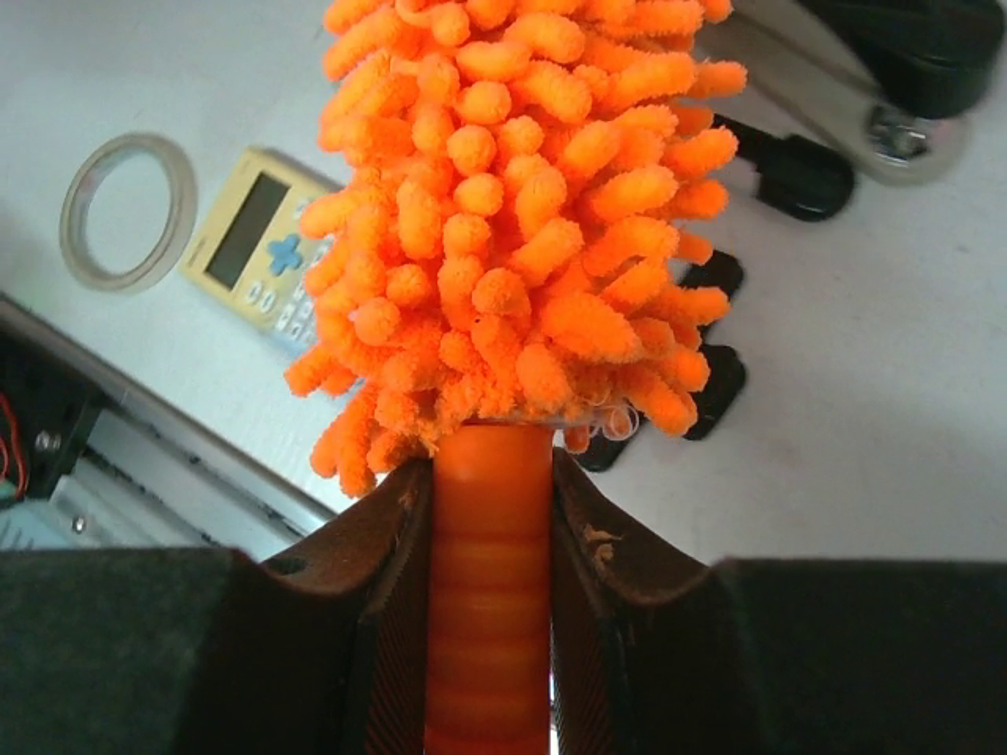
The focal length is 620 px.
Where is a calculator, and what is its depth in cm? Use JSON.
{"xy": [249, 258], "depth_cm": 30.7}
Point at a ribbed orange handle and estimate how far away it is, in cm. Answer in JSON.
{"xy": [488, 661], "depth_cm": 10.8}
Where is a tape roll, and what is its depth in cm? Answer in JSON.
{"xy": [128, 145], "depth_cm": 36.2}
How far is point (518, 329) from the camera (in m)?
0.112
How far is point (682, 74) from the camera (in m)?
0.117
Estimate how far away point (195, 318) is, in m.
0.332
